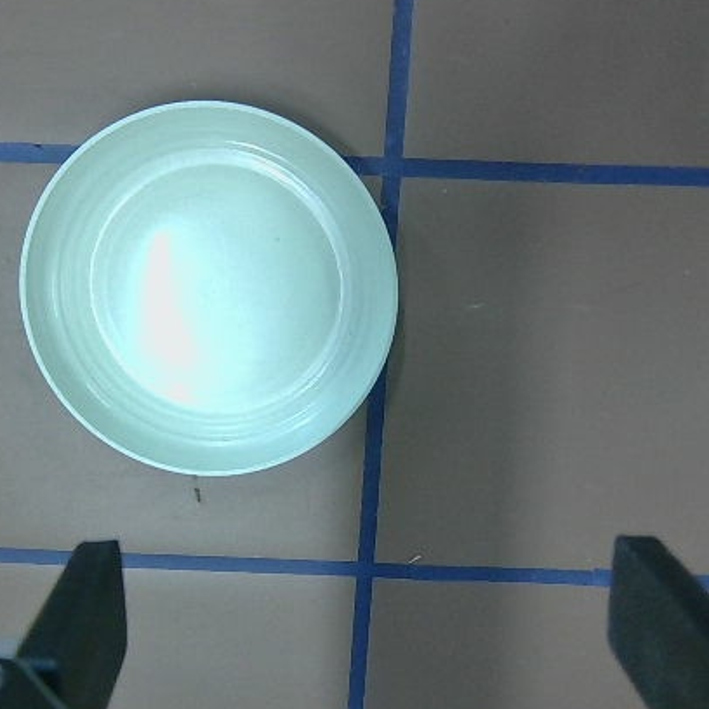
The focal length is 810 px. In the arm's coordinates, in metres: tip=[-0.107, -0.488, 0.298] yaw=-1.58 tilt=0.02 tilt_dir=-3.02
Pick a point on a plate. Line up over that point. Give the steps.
Plate: pixel (211, 277)
Going straight down, the gripper lands at: (339, 309)
Error right in the image ≈ -0.070 m
Error up in the image ≈ 0.017 m
Image right, in the arm's axes = (cos(yaw), sin(yaw)) = (cos(-1.58), sin(-1.58)) = (-0.009, -1.000)
Image up, in the arm's axes = (-sin(yaw), cos(yaw)) = (1.000, -0.009)
Move = error right × image right + error up × image up = -0.070 × (-0.009, -1.000) + 0.017 × (1.000, -0.009) = (0.018, 0.070) m
Target = tip + move = (-0.107, -0.488) + (0.018, 0.070) = (-0.089, -0.418) m
Distance to move = √(0.018² + 0.070²) = 0.072 m
Lined up already (within 0.02 m)? 0.072 ≥ 0.02, so no
